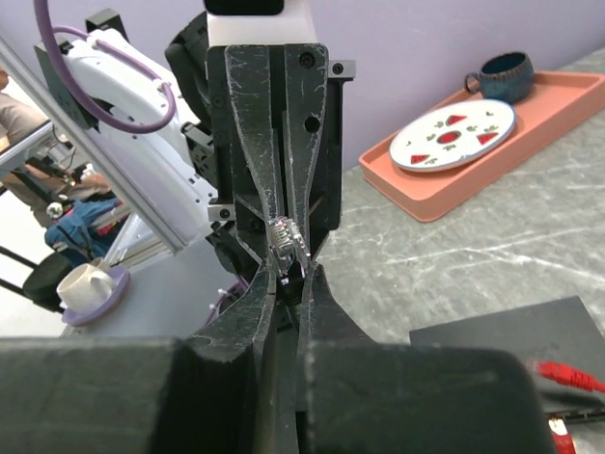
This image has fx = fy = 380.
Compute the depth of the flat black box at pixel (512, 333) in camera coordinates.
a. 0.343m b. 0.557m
a. 0.343m

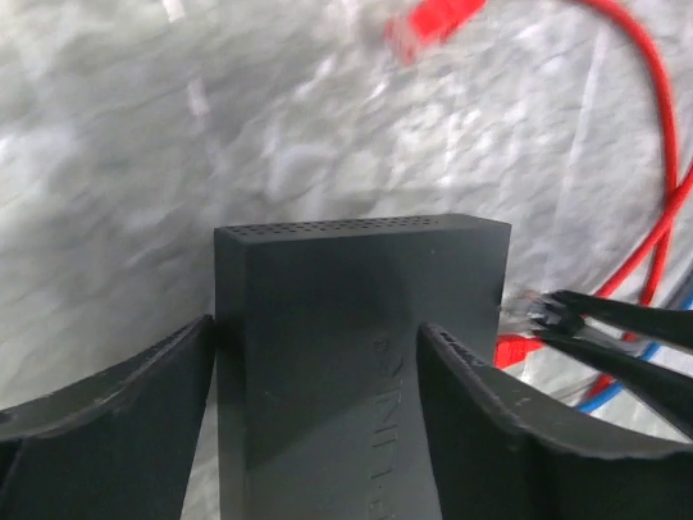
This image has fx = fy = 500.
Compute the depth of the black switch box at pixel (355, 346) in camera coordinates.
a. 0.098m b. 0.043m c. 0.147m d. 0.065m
c. 0.147m

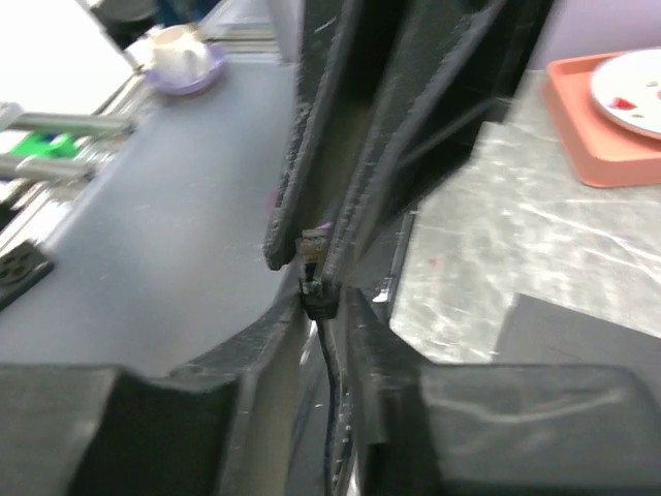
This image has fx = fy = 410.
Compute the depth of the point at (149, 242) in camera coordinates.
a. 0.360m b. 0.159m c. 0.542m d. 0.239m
c. 0.542m

